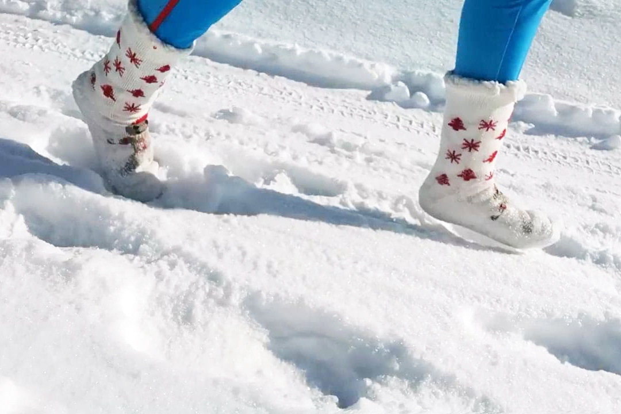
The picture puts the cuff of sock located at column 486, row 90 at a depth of 1.75 meters.
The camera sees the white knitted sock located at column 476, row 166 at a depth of 1.85 meters.
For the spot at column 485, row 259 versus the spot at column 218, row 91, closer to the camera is the spot at column 485, row 259.
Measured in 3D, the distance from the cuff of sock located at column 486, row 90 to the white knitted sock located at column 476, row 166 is 0.17 meters.
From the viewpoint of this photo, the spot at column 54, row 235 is 1.72 meters away.
